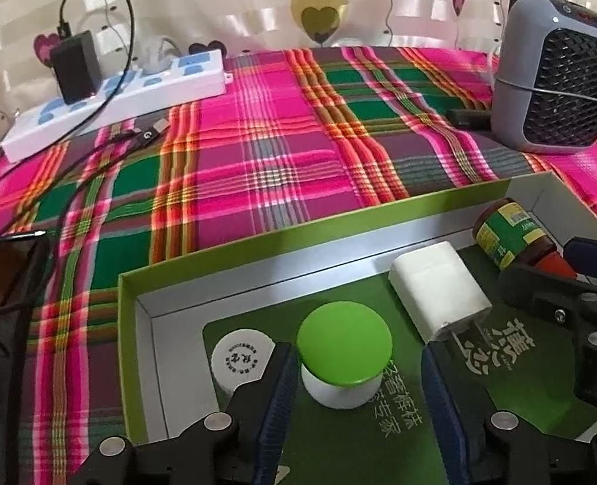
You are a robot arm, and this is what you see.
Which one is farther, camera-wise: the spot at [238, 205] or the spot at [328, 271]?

The spot at [238, 205].

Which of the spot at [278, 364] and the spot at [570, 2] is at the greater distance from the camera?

The spot at [570, 2].

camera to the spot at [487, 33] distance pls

416 mm.

